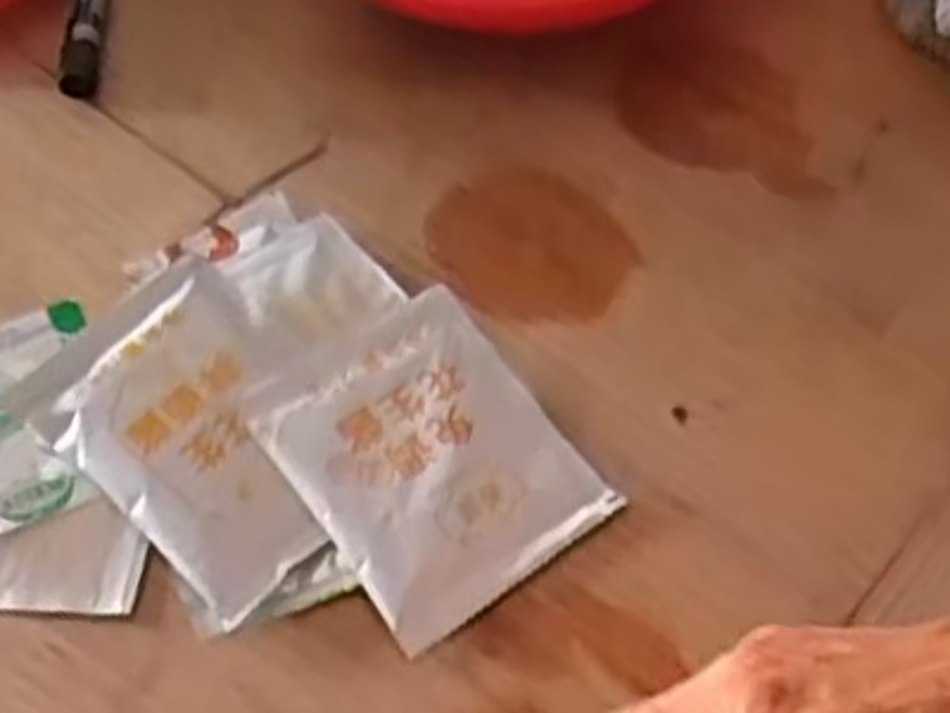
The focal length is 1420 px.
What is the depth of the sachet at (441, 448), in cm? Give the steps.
Edge pixels: (354, 340), (529, 577)
True size ≈ 9.0 cm
Size in pixels = √((529 - 354)² + (577 - 340)²) = 295 px
Depth = focal length × true size / size in pixels = 1420 × 9.0 / 295 = 43.3 cm
